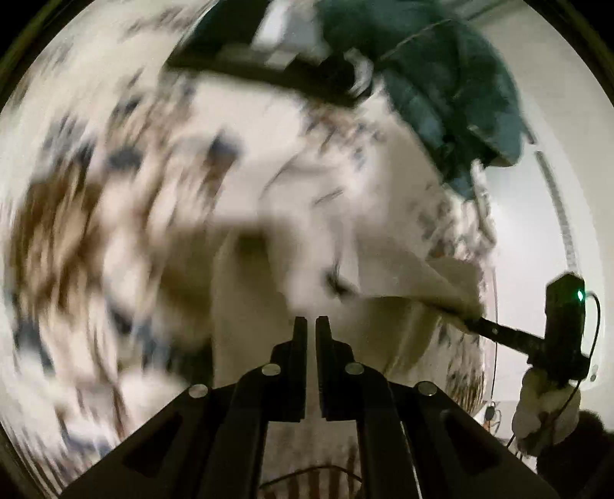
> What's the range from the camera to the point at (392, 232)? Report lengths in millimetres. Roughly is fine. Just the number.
348
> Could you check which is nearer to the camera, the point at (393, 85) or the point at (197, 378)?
point at (197, 378)
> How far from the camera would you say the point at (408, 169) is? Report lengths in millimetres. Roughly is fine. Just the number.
421
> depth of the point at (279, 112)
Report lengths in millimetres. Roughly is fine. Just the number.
294
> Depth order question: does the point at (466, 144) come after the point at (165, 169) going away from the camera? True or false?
True.
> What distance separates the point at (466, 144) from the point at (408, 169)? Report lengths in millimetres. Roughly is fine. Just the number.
315
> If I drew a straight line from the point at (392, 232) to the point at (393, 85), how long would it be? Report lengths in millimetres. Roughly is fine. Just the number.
398
